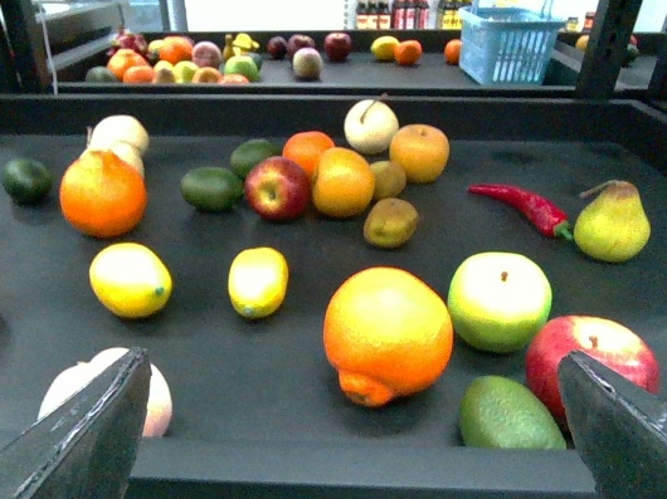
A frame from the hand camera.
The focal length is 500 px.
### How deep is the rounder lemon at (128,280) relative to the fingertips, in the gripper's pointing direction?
about 30.4 cm

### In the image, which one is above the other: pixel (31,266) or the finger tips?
pixel (31,266)

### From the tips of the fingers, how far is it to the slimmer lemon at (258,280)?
about 37.8 cm

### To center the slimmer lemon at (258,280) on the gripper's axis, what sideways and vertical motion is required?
5.7 cm to the left; 18.8 cm down

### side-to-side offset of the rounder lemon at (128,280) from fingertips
17.2 cm to the left

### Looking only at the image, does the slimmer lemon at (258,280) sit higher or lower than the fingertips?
higher

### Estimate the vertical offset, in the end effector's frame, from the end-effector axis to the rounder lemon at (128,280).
17.6 cm down

